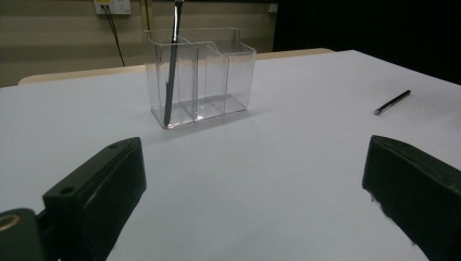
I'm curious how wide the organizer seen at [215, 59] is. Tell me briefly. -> 0.129 m
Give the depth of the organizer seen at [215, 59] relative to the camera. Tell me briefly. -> It's roughly 0.269 m from the lens.
